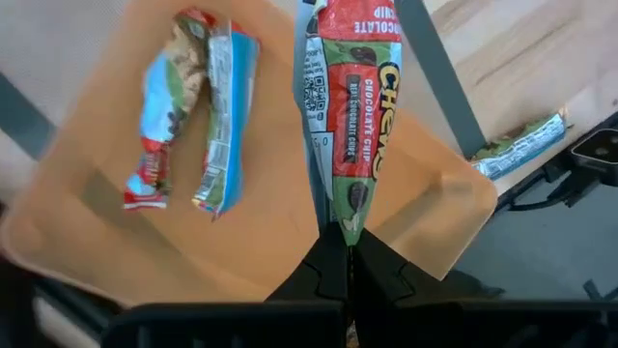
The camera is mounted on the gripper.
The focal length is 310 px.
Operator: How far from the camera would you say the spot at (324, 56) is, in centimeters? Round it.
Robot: Approx. 9 centimeters
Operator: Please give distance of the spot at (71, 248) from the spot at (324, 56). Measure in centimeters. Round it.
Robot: Approx. 24 centimeters
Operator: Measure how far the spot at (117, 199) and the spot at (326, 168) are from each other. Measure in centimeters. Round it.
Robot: Approx. 20 centimeters
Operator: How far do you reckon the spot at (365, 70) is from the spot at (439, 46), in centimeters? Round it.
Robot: Approx. 21 centimeters
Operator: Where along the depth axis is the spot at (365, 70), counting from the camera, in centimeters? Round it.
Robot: Approx. 8 centimeters
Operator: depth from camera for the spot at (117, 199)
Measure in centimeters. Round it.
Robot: Approx. 22 centimeters
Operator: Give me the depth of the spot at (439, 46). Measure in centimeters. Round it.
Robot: Approx. 26 centimeters
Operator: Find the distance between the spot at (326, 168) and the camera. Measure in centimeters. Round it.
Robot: Approx. 9 centimeters
